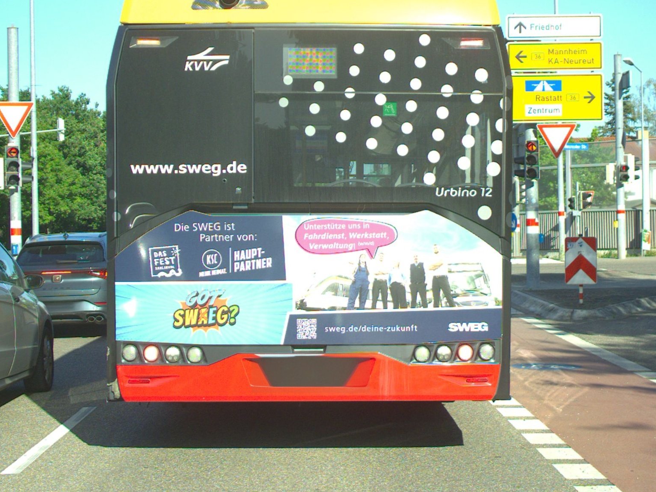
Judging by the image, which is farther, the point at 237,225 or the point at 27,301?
the point at 27,301

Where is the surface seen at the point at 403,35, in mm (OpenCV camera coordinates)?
(465, -1275, 8975)

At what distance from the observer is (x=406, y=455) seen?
31.7 ft

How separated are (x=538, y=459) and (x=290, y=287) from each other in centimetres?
201

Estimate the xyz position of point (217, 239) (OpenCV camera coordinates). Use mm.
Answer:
(-681, -36, 9070)

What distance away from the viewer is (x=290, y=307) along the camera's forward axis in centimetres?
905

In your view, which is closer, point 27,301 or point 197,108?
point 197,108

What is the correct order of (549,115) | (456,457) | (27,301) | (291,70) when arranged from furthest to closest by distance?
(549,115) > (27,301) > (456,457) > (291,70)

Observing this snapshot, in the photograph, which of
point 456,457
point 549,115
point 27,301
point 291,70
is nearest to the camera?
point 291,70

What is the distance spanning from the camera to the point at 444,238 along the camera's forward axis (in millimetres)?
9056

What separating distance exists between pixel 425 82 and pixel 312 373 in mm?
1940

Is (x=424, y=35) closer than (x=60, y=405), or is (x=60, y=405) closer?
(x=424, y=35)

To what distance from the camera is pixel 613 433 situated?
10.7 metres

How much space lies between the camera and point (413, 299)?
905cm

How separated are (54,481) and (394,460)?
215 cm

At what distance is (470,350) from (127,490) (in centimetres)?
227

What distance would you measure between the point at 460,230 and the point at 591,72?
73.8 feet

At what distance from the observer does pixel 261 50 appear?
29.6 ft

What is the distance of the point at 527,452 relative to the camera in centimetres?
986

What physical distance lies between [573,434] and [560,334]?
925 centimetres

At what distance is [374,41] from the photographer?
355 inches

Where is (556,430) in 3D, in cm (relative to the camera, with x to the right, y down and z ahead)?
(169, 135, 1086)

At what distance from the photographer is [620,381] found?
14.2 meters
